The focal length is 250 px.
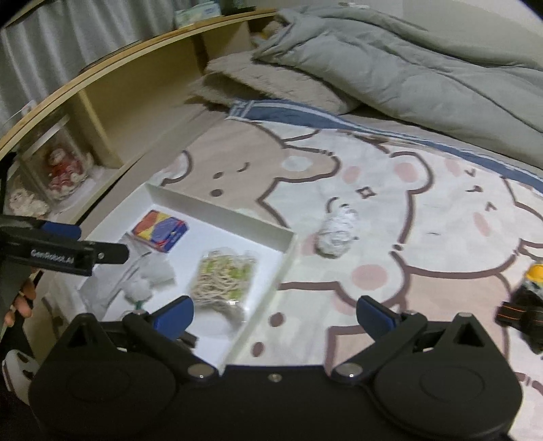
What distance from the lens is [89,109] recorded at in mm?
428

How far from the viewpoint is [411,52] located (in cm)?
53.4

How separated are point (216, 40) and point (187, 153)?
0.735 m

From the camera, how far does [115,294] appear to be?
32.3 centimetres

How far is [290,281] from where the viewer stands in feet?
1.087

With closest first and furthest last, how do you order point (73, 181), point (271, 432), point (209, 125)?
point (271, 432) < point (73, 181) < point (209, 125)

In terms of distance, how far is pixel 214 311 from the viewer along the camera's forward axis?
30.8cm

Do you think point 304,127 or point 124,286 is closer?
point 124,286

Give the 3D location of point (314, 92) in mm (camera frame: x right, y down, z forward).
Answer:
(99, -383, 589)

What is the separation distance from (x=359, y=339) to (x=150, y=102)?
1010 mm

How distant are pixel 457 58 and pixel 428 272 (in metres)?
0.814

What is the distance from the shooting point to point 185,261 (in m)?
0.368

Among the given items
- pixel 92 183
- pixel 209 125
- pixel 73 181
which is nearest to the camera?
pixel 73 181

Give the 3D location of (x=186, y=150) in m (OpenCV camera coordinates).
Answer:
(-0.206, -0.197, 0.531)

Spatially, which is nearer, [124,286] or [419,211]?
[124,286]

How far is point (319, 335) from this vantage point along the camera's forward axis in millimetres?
274

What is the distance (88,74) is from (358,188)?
661mm

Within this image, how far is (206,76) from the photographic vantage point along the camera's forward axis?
2.286 feet

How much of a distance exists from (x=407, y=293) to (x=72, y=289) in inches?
20.13

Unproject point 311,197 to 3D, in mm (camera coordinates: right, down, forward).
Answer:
(61, -69, 436)

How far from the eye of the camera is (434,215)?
353mm

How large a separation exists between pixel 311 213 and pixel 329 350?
226mm

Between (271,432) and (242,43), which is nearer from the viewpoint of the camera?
(271,432)
